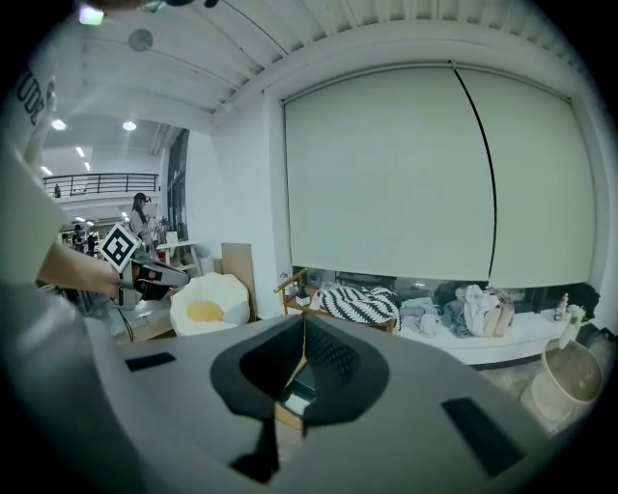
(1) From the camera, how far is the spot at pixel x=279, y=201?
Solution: 1.35 m
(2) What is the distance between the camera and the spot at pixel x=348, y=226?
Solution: 1.16 m
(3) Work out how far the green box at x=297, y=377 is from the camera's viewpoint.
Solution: 0.52 m
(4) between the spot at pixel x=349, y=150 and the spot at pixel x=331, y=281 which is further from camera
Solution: the spot at pixel x=331, y=281
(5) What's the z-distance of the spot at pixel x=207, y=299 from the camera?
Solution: 1.48 m
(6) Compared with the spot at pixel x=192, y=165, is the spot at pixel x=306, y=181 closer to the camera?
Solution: yes
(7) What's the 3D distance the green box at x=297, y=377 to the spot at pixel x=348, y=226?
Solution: 1.06 m
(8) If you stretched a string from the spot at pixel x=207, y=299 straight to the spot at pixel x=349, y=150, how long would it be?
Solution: 2.13 m
